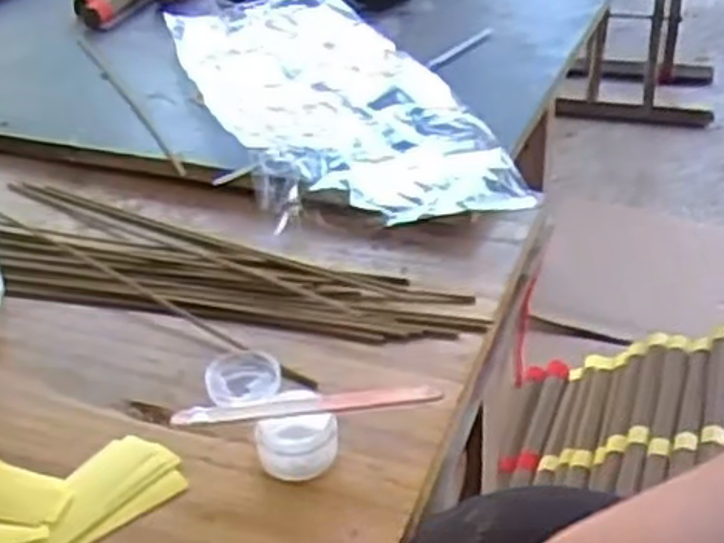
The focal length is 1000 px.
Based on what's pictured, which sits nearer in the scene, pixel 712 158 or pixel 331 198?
pixel 331 198

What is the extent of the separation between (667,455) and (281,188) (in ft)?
1.458

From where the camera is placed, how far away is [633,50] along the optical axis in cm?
178.8

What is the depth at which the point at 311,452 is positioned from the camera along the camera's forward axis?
1.470ft

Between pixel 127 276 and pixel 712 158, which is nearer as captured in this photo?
pixel 127 276

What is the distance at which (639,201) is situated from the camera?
144.8 cm

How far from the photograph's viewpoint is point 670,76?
1762mm

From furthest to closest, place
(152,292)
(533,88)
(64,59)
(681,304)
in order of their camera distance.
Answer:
(681,304) → (64,59) → (533,88) → (152,292)

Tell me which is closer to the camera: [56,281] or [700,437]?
[56,281]

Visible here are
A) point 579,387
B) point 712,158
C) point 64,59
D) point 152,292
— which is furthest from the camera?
point 712,158

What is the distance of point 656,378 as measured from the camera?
3.211 feet

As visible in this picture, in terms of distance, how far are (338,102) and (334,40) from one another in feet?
0.320

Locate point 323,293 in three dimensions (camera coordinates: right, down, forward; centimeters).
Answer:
(-2.2, 1.2, 57.0)

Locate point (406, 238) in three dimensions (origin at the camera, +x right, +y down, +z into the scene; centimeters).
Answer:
(2.8, -2.1, 61.8)

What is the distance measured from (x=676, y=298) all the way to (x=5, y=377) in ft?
3.000

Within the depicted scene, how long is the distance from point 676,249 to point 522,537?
1.029 metres

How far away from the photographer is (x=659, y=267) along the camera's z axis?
130.2 cm

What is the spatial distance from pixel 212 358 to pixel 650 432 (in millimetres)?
515

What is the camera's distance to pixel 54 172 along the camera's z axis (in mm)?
704

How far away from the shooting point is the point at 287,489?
451 mm

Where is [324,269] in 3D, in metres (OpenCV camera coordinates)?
(-0.022, -0.002, 0.593)

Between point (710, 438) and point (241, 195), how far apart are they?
0.477 m

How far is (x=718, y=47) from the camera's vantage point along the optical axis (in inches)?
74.18
